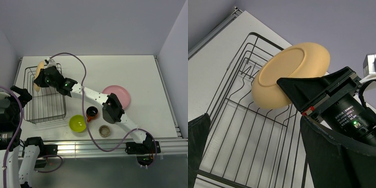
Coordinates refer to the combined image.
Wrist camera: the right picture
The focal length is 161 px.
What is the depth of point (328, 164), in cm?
8.8
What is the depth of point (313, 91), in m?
0.259
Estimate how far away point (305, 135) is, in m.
0.133
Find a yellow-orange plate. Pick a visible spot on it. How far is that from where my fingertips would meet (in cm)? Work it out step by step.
Where the fingertips would meet: pixel (254, 118), depth: about 14.9 cm
Yellow-orange plate: pixel (290, 71), depth: about 31.6 cm
Forward = object depth - fingertip depth = 31.6 - 14.9 = 16.7 cm
Right of the fingertips: about 6.4 cm
Down from the fingertips: about -7.2 cm
Distance = sqrt(forward^2 + right^2 + down^2) = sqrt(16.7^2 + 6.4^2 + (-7.2)^2) = 19.3 cm
